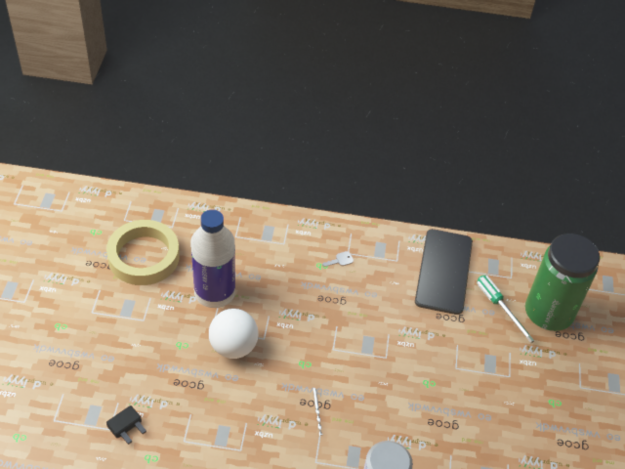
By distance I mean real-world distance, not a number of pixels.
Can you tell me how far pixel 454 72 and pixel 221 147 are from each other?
0.72 m

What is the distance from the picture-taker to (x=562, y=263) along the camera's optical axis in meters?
1.27

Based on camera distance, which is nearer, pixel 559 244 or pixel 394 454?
pixel 394 454

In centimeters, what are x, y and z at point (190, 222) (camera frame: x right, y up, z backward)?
(-18.4, 1.9, -146.4)

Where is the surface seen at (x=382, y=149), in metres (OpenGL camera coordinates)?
(0.183, 0.221, -2.533)

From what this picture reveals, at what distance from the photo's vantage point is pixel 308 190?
7.976 ft

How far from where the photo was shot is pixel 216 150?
249.8cm

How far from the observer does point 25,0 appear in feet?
7.97

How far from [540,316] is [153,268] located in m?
0.55

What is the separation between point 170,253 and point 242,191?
3.383 feet

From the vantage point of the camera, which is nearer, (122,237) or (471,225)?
(122,237)

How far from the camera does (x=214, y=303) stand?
1.36 meters

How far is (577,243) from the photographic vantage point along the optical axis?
129.6 cm

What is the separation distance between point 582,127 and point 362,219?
1.34 m

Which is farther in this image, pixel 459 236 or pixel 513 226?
pixel 513 226

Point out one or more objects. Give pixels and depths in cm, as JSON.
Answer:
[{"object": "bottle", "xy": [213, 261], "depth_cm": 128.4}, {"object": "ball", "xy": [233, 333], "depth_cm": 127.1}]

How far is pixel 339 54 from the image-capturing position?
108.77 inches

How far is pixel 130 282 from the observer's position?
138.4cm
